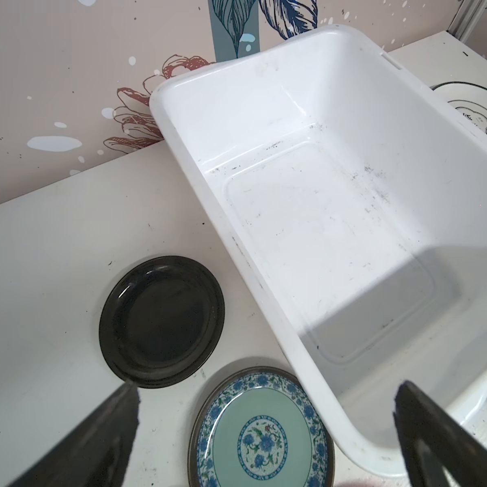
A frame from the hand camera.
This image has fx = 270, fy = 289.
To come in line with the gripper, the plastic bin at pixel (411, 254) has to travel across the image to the left.
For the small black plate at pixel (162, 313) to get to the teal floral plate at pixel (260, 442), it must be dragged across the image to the right.
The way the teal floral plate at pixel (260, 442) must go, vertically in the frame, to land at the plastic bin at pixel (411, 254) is up.
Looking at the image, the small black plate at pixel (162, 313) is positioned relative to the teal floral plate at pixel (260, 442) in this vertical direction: up.
